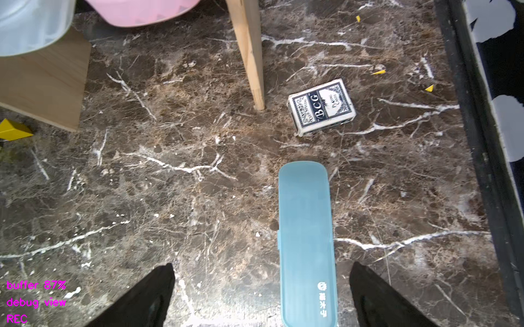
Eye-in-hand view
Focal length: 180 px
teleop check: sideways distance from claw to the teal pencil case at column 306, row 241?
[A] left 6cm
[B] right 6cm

B

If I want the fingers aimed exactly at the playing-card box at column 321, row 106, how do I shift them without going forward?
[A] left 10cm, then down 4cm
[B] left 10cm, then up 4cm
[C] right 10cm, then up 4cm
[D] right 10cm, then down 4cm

C

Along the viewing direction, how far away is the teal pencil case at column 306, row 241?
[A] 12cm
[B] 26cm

B

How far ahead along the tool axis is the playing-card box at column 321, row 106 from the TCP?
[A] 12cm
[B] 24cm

B

